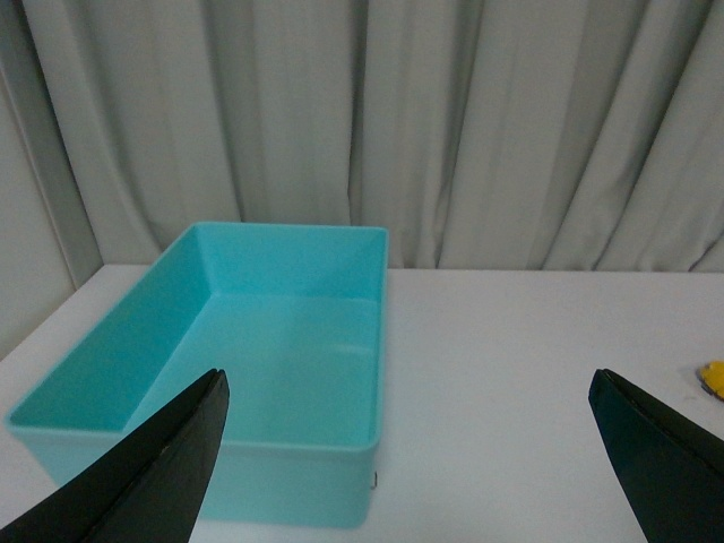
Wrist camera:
Report the depth value at the turquoise bin at pixel (x=296, y=373). (Unit: cm) No need to be exact. Don't use digits.
Forty-six centimetres.

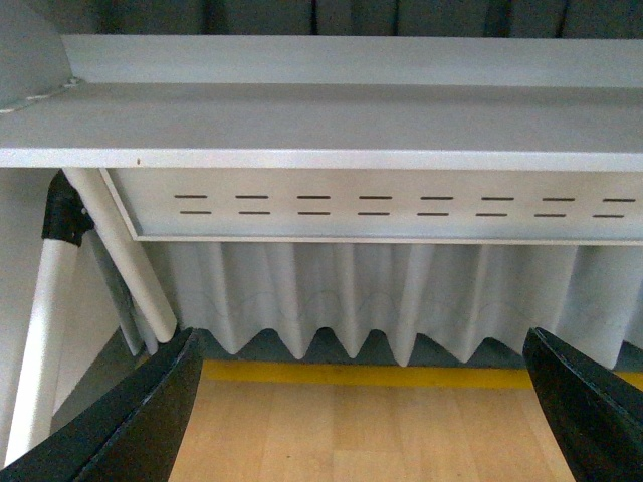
Report the depth value at the spot at pixel (x=297, y=408). (Unit: cm) No need to be exact. Don't use digits.
Seventy-four centimetres.

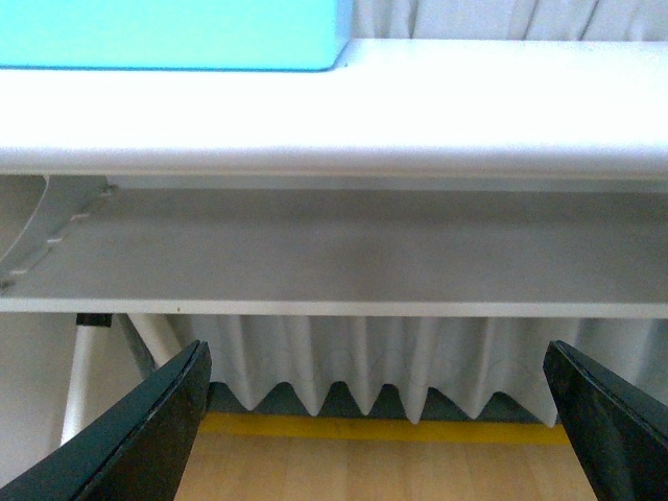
Report the depth value at the spot at pixel (x=602, y=40). (Unit: cm) No need to be exact. Don't use digits.
Fifty-three centimetres.

